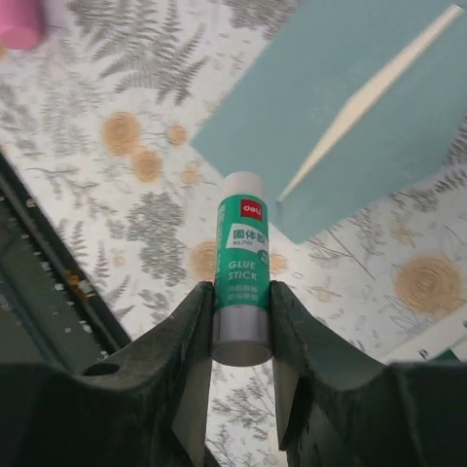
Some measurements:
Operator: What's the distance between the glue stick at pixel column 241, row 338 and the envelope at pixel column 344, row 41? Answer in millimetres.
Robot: 279
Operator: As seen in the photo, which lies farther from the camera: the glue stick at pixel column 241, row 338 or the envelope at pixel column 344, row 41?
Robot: envelope
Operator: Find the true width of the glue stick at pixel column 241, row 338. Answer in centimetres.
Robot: 1.8
